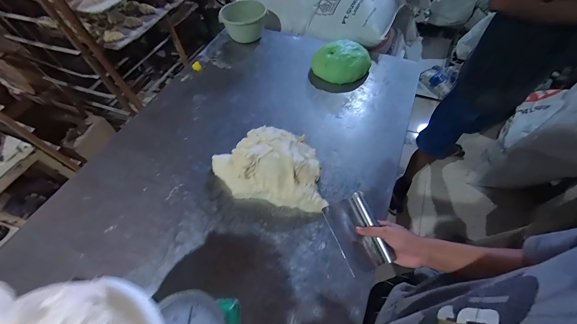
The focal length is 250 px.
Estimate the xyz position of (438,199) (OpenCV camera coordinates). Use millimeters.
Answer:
(954, 240, 1571)

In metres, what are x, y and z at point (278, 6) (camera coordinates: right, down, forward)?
(-0.048, -0.758, 1.199)

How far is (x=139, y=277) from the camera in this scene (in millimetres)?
578

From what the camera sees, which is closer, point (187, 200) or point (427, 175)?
point (187, 200)

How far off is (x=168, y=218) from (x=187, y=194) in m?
0.079

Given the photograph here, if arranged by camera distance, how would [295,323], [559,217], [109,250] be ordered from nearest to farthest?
[295,323] → [109,250] → [559,217]

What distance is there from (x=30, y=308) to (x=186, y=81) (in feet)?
2.842

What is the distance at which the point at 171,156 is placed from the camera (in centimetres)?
77.2

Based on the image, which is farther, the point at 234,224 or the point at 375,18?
the point at 375,18

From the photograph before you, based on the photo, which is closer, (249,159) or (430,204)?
(249,159)

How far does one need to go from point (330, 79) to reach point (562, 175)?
1459 mm

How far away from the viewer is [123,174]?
73.7 cm

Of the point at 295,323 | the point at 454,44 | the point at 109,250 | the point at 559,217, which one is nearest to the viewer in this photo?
the point at 295,323

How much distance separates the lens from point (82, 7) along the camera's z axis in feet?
3.920

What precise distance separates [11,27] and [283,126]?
5.963 feet

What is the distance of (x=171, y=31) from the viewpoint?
1.643 metres

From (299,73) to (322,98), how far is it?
0.143 meters

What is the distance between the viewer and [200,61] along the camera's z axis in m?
1.044

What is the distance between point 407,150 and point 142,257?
1.628 metres

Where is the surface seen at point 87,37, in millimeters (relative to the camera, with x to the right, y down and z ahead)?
(-1029, -639, 1265)

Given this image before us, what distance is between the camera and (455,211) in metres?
1.523

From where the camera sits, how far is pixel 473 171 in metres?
1.583

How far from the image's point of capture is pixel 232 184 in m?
0.674
